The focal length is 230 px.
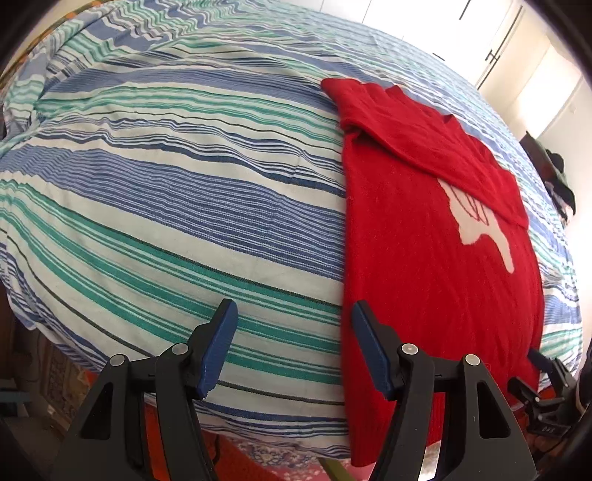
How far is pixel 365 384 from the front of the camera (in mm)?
108

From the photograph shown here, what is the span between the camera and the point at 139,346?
0.309 ft

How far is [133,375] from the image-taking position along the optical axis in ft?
0.188

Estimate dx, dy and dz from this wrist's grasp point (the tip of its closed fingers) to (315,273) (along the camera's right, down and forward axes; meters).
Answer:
(0.013, -0.018, 0.004)

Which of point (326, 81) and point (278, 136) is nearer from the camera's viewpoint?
point (278, 136)

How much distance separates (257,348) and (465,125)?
55.7cm

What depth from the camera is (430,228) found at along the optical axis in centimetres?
16.4

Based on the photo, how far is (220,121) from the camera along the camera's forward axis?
0.185 m

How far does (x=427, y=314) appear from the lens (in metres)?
0.132

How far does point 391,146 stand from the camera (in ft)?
0.649

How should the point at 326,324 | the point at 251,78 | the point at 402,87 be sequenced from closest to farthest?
the point at 326,324 → the point at 251,78 → the point at 402,87

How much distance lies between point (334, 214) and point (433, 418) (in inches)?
6.71

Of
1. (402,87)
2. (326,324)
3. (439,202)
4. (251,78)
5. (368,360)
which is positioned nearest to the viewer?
(368,360)

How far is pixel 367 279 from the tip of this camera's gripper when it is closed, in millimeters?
47

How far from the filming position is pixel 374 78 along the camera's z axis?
1.082 ft

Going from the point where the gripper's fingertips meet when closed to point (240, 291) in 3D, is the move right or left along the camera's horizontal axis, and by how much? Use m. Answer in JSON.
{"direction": "left", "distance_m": 0.029}

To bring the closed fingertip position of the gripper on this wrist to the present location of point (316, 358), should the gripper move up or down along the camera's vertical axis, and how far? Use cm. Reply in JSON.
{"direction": "down", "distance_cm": 2.9}

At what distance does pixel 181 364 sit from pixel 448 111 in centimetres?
57.9

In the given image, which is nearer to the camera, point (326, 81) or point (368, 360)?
point (368, 360)

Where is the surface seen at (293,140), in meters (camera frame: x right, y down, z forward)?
(-0.001, -0.094, 0.190)

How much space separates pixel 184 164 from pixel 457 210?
25.3cm

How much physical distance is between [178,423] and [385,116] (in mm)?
328

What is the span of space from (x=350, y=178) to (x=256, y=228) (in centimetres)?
8.3

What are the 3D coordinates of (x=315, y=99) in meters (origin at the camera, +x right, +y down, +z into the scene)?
(0.026, -0.178, 0.237)

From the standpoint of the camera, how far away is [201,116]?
0.186 meters

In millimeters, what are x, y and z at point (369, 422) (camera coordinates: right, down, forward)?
(44, 105, 100)

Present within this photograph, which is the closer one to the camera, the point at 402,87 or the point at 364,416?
the point at 364,416
